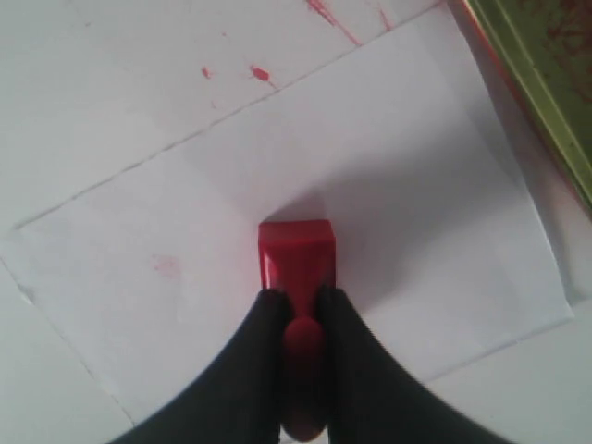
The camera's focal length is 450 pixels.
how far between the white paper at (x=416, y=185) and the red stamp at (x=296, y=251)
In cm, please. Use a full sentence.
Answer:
The distance separating the white paper at (x=416, y=185) and the red stamp at (x=296, y=251) is roughly 5 cm.
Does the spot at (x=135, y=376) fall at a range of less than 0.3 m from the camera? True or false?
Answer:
True
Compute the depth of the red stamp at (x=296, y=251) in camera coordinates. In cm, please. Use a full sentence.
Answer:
The red stamp at (x=296, y=251) has a depth from the camera of 11 cm.
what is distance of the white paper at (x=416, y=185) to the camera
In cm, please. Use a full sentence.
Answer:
Seen from the camera, the white paper at (x=416, y=185) lies at a depth of 14 cm.
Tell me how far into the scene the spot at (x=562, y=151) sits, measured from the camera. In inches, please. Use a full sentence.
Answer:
Seen from the camera, the spot at (x=562, y=151) lies at a depth of 5 in.
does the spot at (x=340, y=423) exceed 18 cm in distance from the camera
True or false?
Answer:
False
